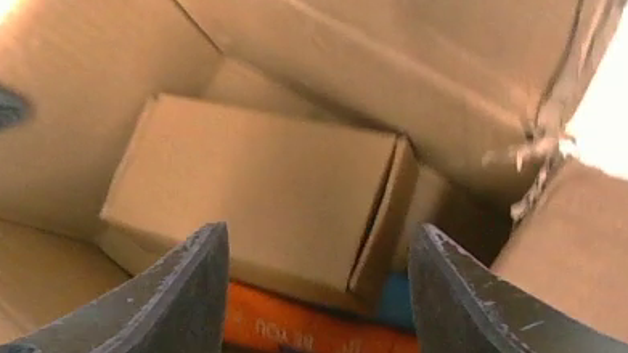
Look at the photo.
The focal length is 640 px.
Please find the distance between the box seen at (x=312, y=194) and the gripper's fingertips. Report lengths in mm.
About 223mm from the box seen at (x=312, y=194).

